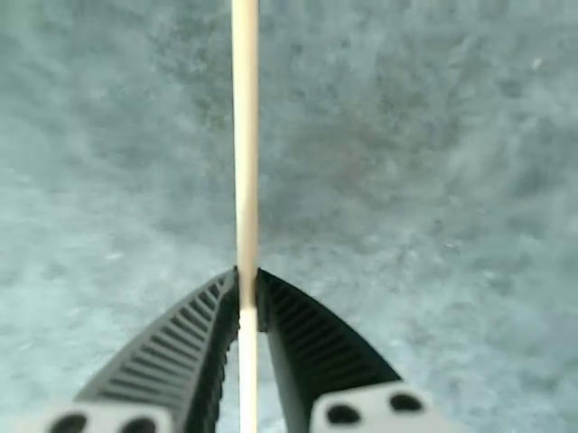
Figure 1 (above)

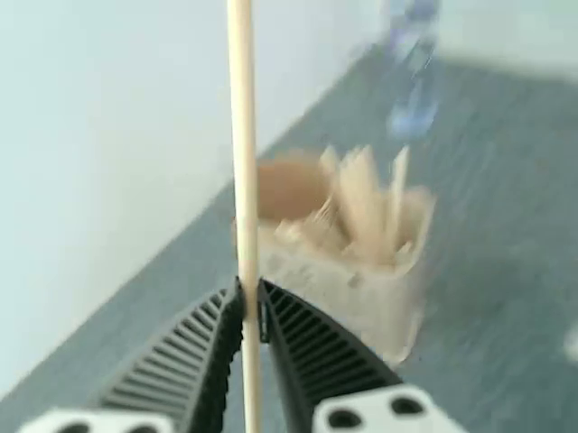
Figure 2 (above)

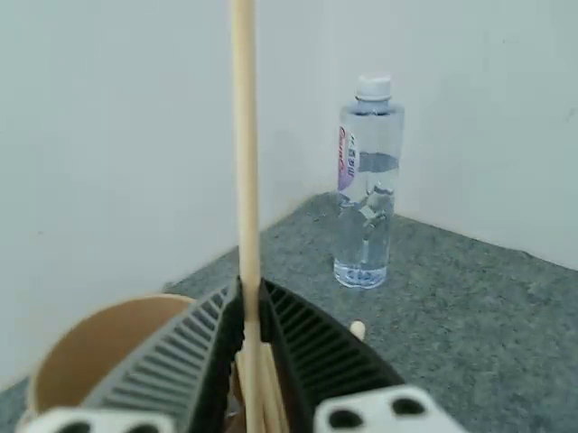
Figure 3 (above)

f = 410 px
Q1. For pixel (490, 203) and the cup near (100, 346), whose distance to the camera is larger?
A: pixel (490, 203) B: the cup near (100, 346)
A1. A

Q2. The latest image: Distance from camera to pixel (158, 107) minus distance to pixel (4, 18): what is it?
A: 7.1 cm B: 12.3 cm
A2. B

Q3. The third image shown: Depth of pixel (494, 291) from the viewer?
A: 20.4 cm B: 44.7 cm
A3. B

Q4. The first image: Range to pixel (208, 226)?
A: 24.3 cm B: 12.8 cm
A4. B

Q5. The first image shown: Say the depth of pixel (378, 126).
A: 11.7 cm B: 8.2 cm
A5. A

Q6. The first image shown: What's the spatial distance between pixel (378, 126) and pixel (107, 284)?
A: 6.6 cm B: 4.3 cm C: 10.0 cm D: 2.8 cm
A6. C

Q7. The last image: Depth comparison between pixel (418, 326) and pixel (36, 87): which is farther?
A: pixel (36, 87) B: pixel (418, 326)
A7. B

